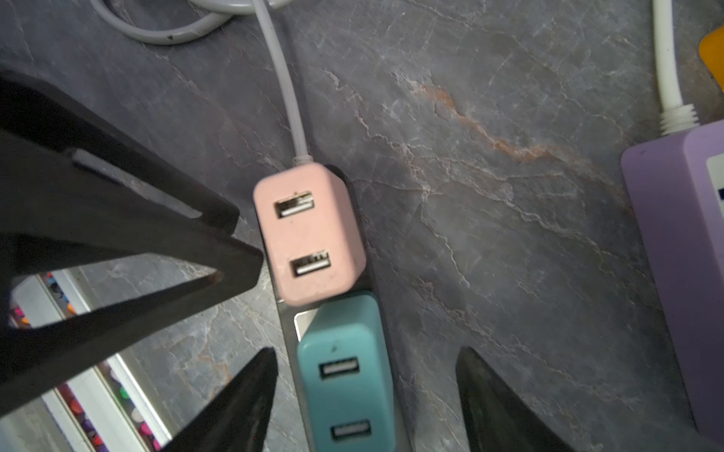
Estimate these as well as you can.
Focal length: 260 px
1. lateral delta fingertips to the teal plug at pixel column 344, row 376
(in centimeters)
left 0.6 centimeters
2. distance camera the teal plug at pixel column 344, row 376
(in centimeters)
7.9 centimeters
